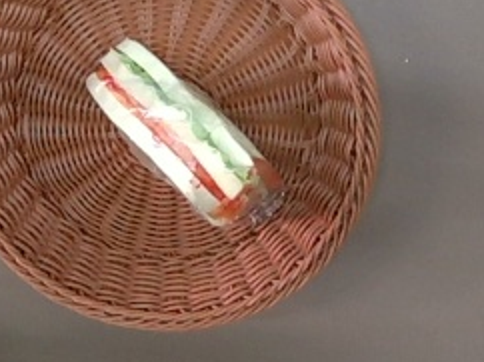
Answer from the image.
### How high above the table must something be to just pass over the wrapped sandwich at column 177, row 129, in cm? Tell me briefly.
It reaches 12.8 cm.

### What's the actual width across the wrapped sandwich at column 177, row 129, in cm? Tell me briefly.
Roughly 5.3 cm.

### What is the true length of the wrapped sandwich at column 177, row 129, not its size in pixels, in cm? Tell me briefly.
My estimate is 16.7 cm.

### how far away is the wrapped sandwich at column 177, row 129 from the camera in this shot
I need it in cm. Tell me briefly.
Approximately 48.3 cm.

